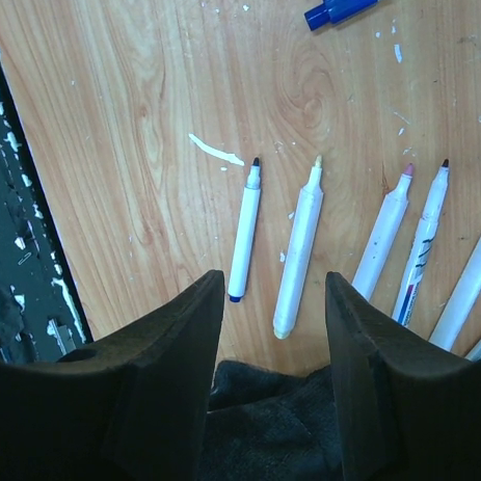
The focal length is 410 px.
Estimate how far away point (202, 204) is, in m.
0.234
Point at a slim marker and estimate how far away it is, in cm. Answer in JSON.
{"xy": [250, 192], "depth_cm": 22.4}
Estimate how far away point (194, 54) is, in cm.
20.8
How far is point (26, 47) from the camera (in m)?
0.215
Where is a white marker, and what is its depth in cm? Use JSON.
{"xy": [306, 216], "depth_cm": 22.2}
